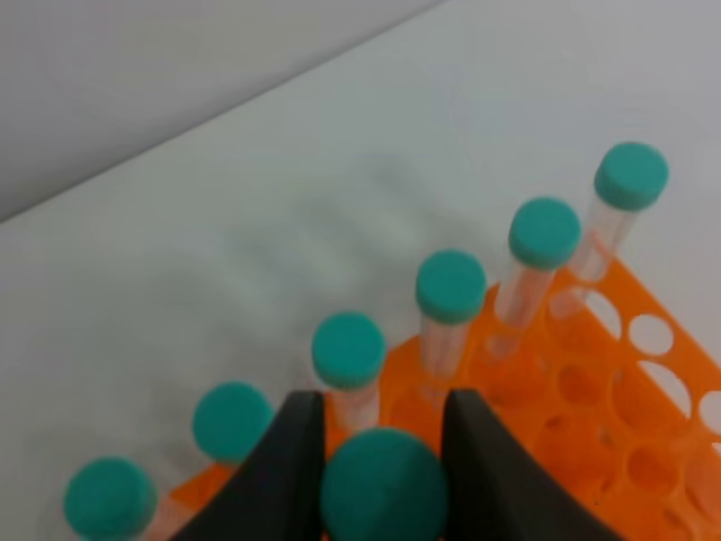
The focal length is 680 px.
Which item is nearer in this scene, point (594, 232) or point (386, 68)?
point (594, 232)

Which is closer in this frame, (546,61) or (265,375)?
(265,375)

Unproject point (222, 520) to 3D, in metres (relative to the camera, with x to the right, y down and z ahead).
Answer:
(-0.017, 0.029, 0.082)

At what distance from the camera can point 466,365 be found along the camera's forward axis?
0.795 ft

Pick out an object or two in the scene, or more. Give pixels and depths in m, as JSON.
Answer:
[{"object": "teal cap", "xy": [383, 489], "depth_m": 0.102}]

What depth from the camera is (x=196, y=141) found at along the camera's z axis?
0.36m

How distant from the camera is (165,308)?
310 millimetres

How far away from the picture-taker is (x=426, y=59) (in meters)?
0.39

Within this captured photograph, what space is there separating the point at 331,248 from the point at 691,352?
0.521ft

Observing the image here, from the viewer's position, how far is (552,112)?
36.7 cm

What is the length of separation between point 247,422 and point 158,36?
0.23 m

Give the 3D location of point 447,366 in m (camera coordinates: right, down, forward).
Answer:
(0.028, 0.032, 0.236)

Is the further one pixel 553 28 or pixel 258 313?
pixel 553 28

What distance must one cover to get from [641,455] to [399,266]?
13.1 cm

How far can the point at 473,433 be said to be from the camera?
0.333 feet

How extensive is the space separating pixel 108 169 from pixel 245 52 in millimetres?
94

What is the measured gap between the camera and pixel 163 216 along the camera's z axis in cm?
33.7

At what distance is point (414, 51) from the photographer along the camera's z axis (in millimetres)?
393
